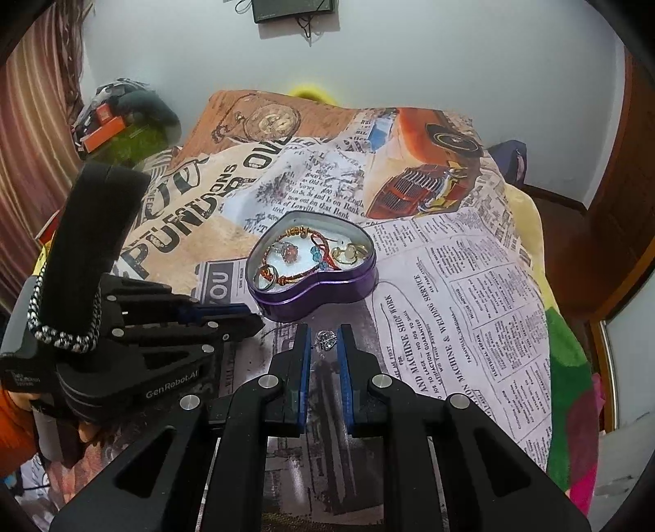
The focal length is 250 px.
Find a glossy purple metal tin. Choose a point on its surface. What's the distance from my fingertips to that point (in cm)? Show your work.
Where the fingertips would meet: at (322, 340), depth ≈ 12.9 cm
Glossy purple metal tin: at (287, 305), depth ≈ 17.4 cm
Ahead = object depth − fingertip depth = 17.4 − 12.9 = 4.5 cm
Right of the fingertips ≈ -2.4 cm
Down from the fingertips ≈ -1.2 cm
Distance = √(ahead² + right² + down²) = √(4.5² + (-2.4)² + (-1.2)²) = 5.2 cm
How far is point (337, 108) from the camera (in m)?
0.684
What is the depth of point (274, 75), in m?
1.030
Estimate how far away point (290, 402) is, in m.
0.071
